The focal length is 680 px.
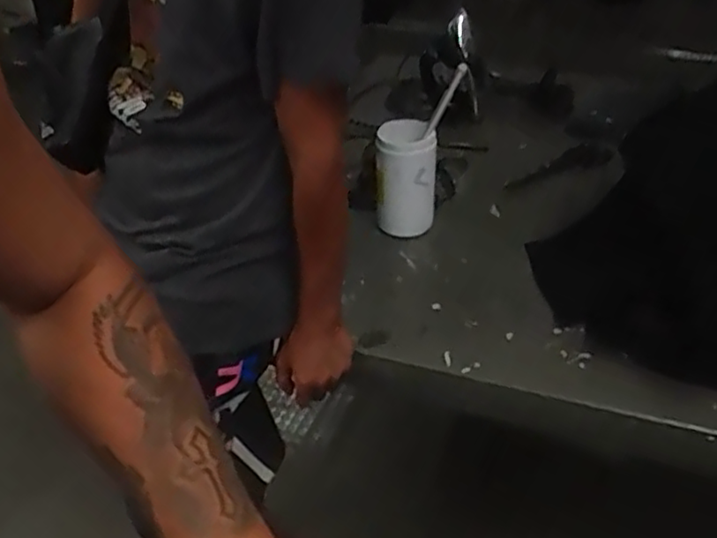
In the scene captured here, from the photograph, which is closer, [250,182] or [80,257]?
[80,257]

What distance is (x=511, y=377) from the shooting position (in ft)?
2.816

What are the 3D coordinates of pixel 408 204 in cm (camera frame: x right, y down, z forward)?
(8.2, -10.5, 109.6)

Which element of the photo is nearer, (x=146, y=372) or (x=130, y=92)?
(x=146, y=372)

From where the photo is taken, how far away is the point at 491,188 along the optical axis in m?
1.240

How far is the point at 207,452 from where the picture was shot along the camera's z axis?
41.0cm

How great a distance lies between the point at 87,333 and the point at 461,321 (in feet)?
2.075

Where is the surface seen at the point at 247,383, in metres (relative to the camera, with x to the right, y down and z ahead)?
(-0.155, 0.160, 0.951)

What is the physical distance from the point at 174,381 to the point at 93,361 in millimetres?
49

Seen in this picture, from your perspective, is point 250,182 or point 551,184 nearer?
point 250,182

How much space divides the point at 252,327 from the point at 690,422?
22.15 inches

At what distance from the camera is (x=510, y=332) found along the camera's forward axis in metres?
0.939

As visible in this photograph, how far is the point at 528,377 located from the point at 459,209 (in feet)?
1.401

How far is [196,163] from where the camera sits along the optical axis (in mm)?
771

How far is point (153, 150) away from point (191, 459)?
1.592 feet

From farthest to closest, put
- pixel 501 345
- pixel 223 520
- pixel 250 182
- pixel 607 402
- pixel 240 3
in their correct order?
1. pixel 501 345
2. pixel 607 402
3. pixel 250 182
4. pixel 240 3
5. pixel 223 520

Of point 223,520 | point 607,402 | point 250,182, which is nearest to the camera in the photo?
point 223,520

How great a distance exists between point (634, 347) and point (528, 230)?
256 millimetres

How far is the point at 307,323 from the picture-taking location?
906mm

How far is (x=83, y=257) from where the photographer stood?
1.364 ft

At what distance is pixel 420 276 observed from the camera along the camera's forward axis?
1062mm

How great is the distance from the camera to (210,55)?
2.305 ft

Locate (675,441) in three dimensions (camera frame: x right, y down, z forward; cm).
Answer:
(38.2, 20.7, 80.6)
